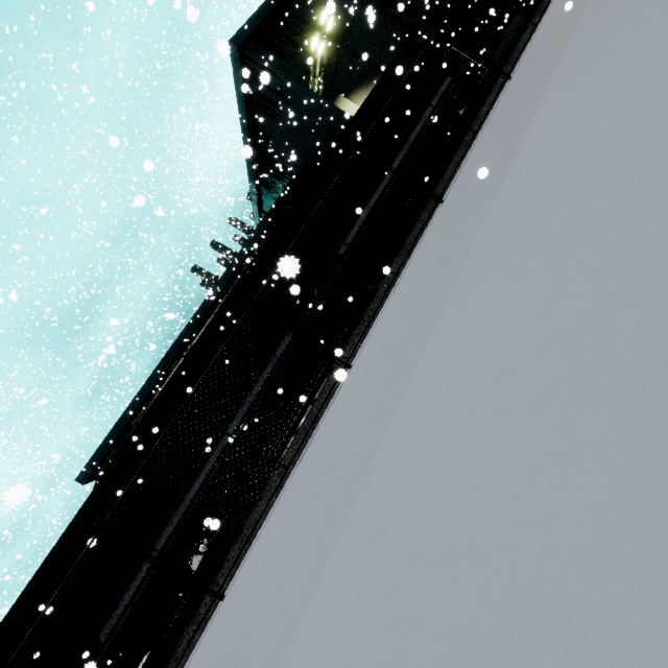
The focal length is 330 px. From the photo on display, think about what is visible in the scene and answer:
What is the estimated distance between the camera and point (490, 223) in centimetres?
233

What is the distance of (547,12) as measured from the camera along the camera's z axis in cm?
903

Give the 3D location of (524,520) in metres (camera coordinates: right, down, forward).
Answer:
(0.44, 0.43, 0.77)

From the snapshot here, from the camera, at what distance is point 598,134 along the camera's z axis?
1.51m

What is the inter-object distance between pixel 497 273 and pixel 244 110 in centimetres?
3137

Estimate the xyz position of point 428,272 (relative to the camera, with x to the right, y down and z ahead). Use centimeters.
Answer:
(125, -81, 441)

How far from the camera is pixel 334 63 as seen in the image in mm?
23969

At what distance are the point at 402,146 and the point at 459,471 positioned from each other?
15339 millimetres

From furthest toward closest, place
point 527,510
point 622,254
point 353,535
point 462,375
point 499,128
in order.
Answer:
point 499,128 → point 353,535 → point 462,375 → point 622,254 → point 527,510

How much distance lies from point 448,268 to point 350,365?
2.73 meters

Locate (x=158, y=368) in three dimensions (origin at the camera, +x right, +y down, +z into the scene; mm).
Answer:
(-13954, 2774, 26500)

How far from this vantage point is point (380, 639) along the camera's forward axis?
3.27 feet

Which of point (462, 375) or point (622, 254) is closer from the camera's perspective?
point (622, 254)

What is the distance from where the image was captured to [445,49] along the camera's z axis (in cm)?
2553

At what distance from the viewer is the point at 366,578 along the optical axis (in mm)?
1257

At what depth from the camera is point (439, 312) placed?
145 inches

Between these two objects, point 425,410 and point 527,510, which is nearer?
point 527,510

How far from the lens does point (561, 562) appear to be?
2.11 feet

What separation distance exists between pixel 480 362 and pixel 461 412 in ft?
0.77

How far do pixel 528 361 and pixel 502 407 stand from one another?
17 cm

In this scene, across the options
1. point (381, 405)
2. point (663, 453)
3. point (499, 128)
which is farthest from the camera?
point (499, 128)

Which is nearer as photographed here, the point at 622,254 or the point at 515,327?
the point at 622,254

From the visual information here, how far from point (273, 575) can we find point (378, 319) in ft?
14.0
